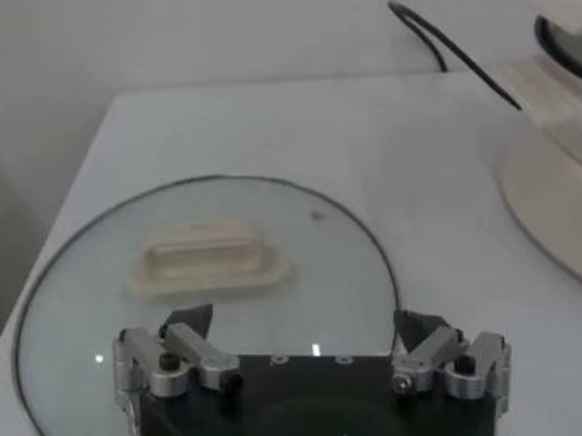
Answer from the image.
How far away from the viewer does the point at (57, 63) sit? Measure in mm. 550mm.
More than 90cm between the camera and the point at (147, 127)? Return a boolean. False
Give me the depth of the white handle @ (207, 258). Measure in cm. 30.8cm.
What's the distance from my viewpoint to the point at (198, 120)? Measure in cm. 53.1cm.
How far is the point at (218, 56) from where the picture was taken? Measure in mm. 572mm.
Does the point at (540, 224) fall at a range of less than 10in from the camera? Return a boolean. False
